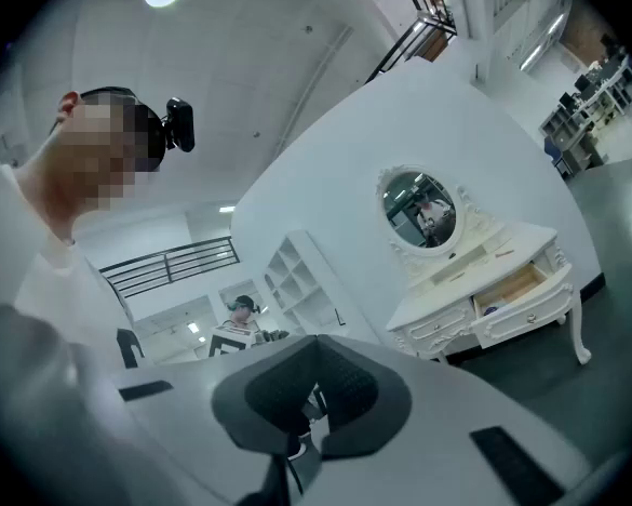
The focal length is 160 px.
Query: Is the spot at pixel (x=348, y=360) in front of the spot at pixel (x=183, y=223), as seen from the camera? Write 1 for yes and 0 for no.
Result: 1
Query: Tell which is farther away: the spot at pixel (x=206, y=237) or the spot at pixel (x=349, y=320).
Result: The spot at pixel (x=206, y=237) is further away.
Query: Please report the distance between the lens and the spot at pixel (x=398, y=175).
Result: 1.02 metres or so.
